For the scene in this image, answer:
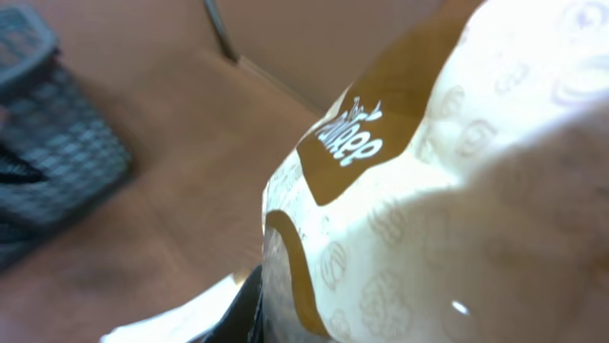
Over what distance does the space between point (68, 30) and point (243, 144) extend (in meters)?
0.496

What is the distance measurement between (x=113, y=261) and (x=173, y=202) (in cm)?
13.5

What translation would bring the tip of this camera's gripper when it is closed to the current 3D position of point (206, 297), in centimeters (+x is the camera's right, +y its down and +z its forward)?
(-12.8, 13.8, 32.1)

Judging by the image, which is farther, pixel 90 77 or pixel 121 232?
pixel 90 77

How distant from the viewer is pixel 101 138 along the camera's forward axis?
0.524 m

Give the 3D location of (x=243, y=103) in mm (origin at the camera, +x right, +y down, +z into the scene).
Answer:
(-134, -153, 709)

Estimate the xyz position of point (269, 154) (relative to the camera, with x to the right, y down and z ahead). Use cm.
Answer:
(-6.2, -3.0, 60.0)

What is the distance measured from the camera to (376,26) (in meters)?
0.416

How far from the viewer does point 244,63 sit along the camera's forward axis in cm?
81.7

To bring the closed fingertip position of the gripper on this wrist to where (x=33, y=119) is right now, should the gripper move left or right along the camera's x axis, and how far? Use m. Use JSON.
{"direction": "left", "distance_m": 0.373}

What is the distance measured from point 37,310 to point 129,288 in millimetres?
157

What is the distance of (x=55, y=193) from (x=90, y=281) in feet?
0.516

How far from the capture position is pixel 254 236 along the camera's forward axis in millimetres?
501

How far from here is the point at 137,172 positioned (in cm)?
63.3

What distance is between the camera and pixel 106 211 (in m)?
0.586

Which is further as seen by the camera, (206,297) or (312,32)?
(312,32)

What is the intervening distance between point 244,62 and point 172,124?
257 millimetres

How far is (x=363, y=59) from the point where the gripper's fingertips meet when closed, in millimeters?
443

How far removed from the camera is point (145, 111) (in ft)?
2.468

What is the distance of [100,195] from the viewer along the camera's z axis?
58.0 centimetres

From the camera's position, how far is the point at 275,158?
1.945 feet

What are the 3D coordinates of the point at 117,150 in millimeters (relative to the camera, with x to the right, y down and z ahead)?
(-340, -37, 565)

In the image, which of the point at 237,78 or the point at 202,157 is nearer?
the point at 202,157

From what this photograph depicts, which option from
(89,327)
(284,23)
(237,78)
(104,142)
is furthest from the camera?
(237,78)

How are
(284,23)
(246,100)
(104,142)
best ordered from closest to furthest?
(104,142) < (284,23) < (246,100)

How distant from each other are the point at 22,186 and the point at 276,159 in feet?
1.309

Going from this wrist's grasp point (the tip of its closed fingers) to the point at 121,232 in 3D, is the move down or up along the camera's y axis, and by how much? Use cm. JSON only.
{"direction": "down", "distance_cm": 7.8}
